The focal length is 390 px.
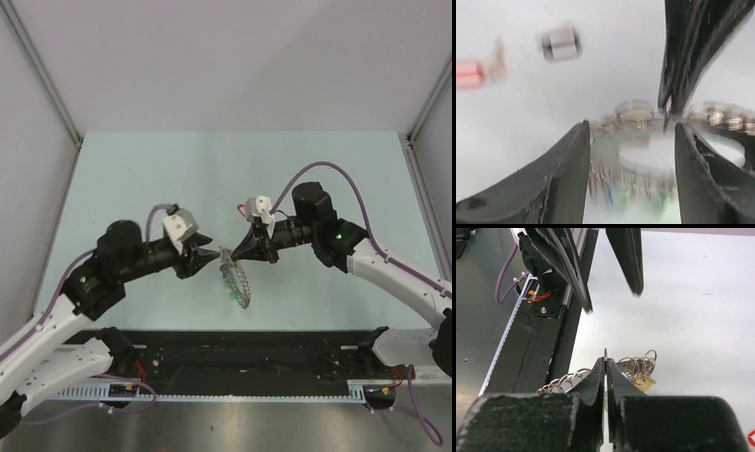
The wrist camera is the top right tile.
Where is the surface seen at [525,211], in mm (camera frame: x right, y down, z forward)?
(-14, 17, 70)

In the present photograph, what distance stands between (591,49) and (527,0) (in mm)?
124

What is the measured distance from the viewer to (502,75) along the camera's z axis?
48.1 centimetres

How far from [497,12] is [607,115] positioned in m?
0.219

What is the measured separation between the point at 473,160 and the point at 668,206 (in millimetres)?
218

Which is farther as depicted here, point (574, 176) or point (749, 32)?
point (749, 32)

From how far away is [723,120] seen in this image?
21.0 cm

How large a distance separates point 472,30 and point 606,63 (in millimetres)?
187

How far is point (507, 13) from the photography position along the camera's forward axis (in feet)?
1.720

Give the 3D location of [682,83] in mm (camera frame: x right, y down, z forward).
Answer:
(38, -14, 187)

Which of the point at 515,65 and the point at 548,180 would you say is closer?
the point at 548,180

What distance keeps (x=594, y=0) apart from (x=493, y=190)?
46.9cm

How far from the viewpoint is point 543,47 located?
49.5 cm

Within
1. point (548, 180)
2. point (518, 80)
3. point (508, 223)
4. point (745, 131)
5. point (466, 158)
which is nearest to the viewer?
point (508, 223)

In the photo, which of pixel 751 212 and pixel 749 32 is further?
pixel 749 32

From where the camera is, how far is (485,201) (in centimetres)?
7.9

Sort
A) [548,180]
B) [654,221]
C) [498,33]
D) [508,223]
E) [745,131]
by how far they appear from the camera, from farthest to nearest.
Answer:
[498,33] > [654,221] > [745,131] > [548,180] > [508,223]

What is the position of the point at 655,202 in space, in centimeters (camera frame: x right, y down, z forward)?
(5.3, 9.3, 40.2)

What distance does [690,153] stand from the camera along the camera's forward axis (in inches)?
4.37

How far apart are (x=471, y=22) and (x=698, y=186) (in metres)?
0.492

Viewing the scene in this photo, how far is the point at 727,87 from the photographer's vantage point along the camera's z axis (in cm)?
45.6

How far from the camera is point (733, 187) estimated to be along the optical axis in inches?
3.36

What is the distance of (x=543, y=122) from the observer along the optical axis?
451mm
